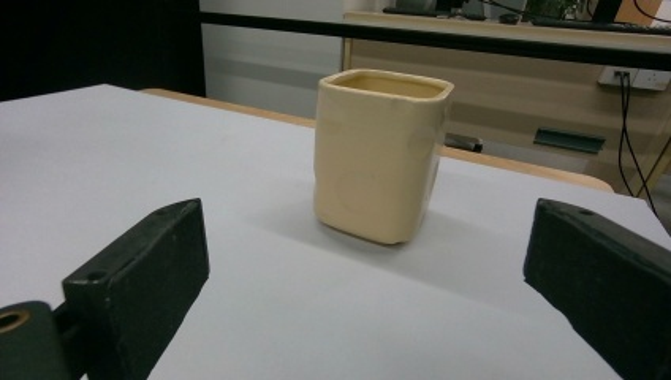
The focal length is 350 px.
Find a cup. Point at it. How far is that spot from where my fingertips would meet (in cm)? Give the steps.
Where the fingertips would meet: at (362, 209), depth ~ 11.2 cm
Cup: at (380, 106), depth ~ 20.3 cm
Ahead = object depth - fingertip depth = 20.3 - 11.2 = 9.1 cm
Right of the fingertips ~ 1.8 cm
Down from the fingertips ~ -5.5 cm
Straight-line distance = sqrt(ahead**2 + right**2 + down**2) = sqrt(9.1**2 + 1.8**2 + (-5.5)**2) = 10.8 cm
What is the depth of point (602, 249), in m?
0.069
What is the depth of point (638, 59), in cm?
83.0
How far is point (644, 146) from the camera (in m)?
1.144
